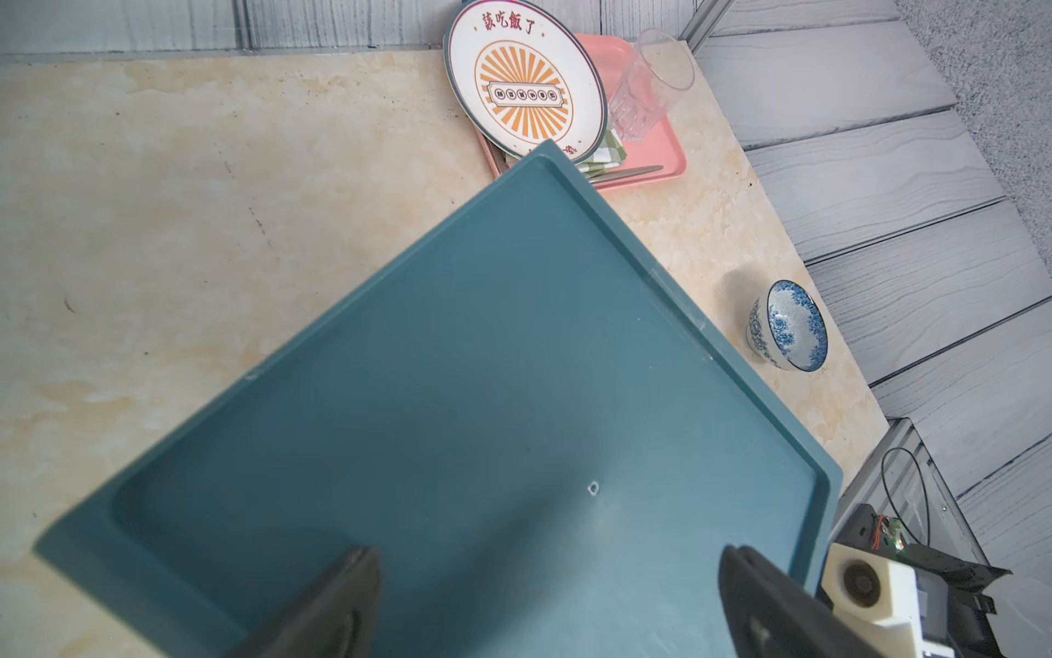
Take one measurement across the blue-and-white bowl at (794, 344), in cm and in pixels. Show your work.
Real span: about 12.1 cm
Opposite edges: (758, 299), (823, 364)
Span in pixels = sqrt((823 - 758)^2 + (364 - 299)^2) = 92 px
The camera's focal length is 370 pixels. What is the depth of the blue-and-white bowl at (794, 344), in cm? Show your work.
Distance = focal length * real span / span in pixels = 370 * 12.1 / 92 = 48.7 cm
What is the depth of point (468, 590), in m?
0.114
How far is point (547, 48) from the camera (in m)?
0.450
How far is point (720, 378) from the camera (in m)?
0.160
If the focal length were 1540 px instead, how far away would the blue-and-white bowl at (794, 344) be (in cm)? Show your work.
Distance = focal length * real span / span in pixels = 1540 * 12.1 / 92 = 202.5 cm
